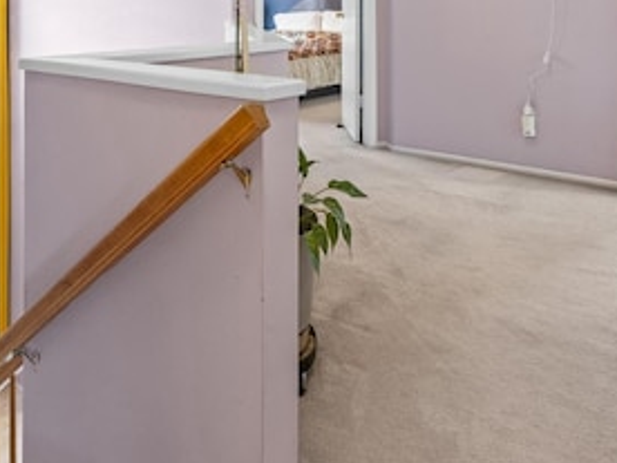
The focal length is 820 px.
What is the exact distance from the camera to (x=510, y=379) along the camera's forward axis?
88.5 inches

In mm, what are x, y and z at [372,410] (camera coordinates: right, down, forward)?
(155, 441, 2117)

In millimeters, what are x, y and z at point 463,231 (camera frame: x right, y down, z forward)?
(659, -9, 3575)

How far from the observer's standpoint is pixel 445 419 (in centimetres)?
206

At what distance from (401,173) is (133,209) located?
295cm

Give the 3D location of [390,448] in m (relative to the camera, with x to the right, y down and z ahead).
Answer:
(0.18, 0.49, 1.95)

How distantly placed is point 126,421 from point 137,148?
0.69m

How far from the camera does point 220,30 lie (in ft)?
16.8

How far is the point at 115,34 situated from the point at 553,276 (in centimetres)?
391

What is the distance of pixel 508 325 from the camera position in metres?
2.59

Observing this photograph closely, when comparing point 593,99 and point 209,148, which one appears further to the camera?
point 593,99

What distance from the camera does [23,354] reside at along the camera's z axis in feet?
8.05

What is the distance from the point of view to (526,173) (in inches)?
183

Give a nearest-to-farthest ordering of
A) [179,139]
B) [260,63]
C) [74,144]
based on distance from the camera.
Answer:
[179,139] < [74,144] < [260,63]

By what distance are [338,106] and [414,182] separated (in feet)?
11.9

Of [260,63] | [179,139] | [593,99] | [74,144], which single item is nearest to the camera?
[179,139]

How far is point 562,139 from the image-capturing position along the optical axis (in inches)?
177

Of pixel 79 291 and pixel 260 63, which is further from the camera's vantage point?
pixel 260 63

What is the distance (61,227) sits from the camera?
91.9 inches

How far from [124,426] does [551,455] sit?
1024 mm

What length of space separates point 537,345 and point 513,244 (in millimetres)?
985

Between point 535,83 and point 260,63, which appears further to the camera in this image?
point 535,83

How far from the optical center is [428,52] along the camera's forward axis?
4.93m
